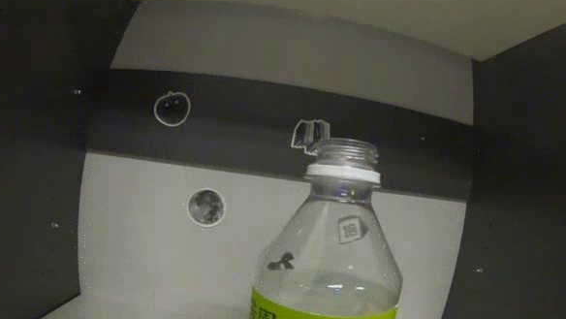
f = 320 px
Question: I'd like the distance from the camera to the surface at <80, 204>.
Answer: 30.4 cm

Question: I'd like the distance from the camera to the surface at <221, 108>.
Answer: 33.0 cm

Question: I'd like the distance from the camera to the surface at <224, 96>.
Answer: 33.1 cm

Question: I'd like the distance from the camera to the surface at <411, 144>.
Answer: 35.3 cm

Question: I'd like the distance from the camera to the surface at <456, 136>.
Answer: 36.2 cm

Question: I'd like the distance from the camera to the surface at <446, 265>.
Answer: 34.9 cm

